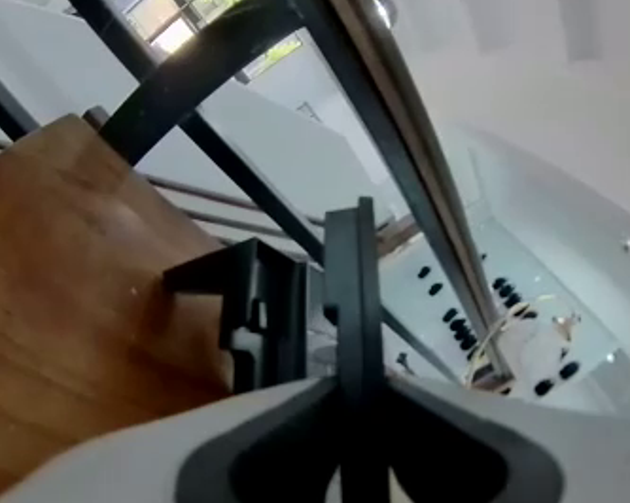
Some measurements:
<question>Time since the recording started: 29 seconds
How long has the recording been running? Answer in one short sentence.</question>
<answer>The recording has been running for 29 seconds.</answer>
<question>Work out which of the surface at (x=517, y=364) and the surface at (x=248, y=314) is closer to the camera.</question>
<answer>surface at (x=248, y=314)</answer>
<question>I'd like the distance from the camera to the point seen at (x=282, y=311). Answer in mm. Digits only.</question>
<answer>189</answer>
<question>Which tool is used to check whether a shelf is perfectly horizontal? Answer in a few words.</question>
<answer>A spirit level.</answer>
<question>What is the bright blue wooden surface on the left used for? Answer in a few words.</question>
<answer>The wooden surface is brown, not blue.</answer>
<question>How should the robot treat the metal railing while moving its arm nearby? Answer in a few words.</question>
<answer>Steer around it without bumping it.</answer>
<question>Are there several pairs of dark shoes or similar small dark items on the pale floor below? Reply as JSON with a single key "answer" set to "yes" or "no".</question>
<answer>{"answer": "yes"}</answer>
